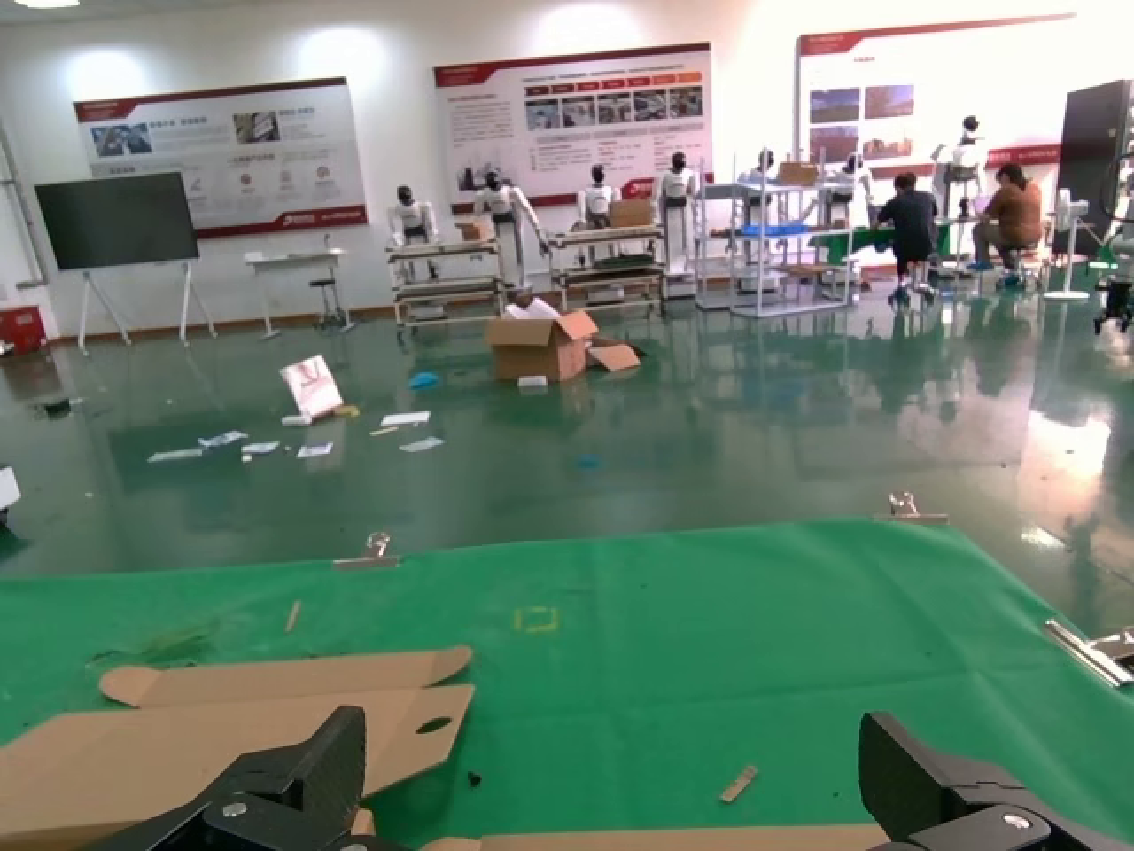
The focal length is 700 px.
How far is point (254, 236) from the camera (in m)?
6.669
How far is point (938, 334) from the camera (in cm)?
527.0
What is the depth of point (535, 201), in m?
6.683
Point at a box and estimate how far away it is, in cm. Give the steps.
Location: (628, 213)
Edge pixels: (610, 214), (652, 212)
Apparent size = sqrt((652 - 610)^2 + (214 - 212)^2) = 42 px
Actual size ≈ 40.8 cm
Distance from the camera = focal length * actual size / apparent size = 700 * 40.8 / 42 = 680.0 cm
